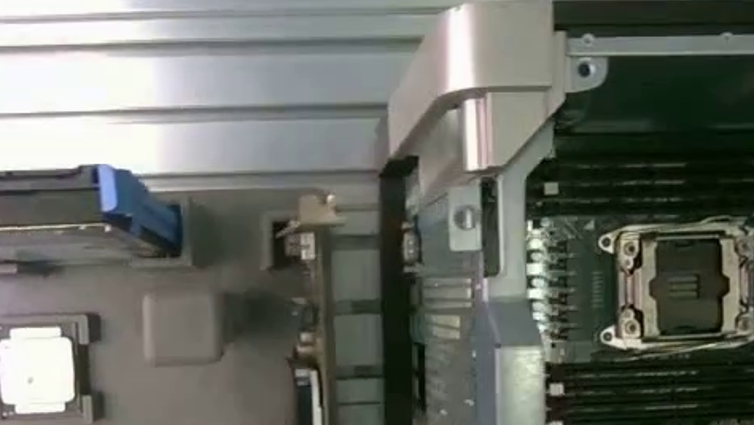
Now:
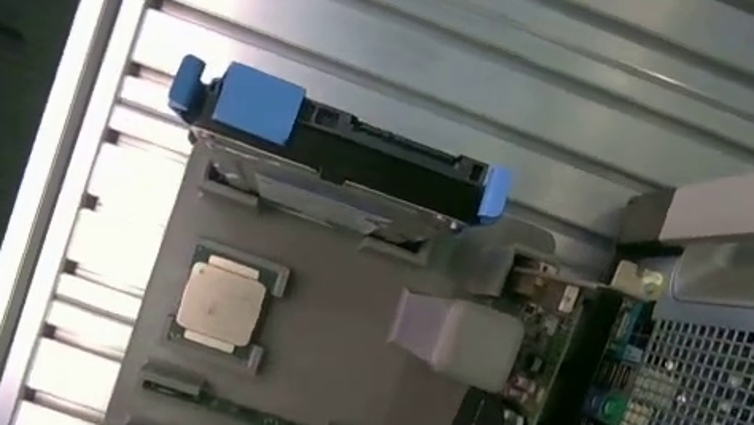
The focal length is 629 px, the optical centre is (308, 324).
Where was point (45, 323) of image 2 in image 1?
out of view
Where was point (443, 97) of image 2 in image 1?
[173, 106]
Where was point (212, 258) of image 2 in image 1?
[13, 332]
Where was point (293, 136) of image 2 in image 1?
out of view
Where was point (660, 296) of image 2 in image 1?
[418, 208]
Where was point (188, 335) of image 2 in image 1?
[19, 409]
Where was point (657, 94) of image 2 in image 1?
[370, 25]
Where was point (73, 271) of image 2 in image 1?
out of view
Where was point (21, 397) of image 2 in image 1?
out of view
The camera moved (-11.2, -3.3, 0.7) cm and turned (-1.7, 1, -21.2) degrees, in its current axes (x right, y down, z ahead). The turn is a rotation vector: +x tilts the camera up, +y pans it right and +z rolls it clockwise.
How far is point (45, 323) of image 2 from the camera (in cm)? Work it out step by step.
Same point in image 1: out of view, so can't triangulate
Depth by eye ≈ 36.9 cm
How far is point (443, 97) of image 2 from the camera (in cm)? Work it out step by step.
Same point in image 1: (173, 106)
Lens distortion: small
Corrected for the turn = (173, 106) rotated by (1.7, -1, 21.2) degrees = (253, 48)
Parallax in x = 253 − 443 = -190 px
Pixels from centre = 253 − 308 = -55 px
Depth = (focal length × move right − pixels from centre × move ahead) / parallax = (629 × (-11.2) − (-55) × 0.7) / (-190) = (-7044.8 − (-38.5)) / (-190) = -7006.3 / (-190) = 36.9 cm
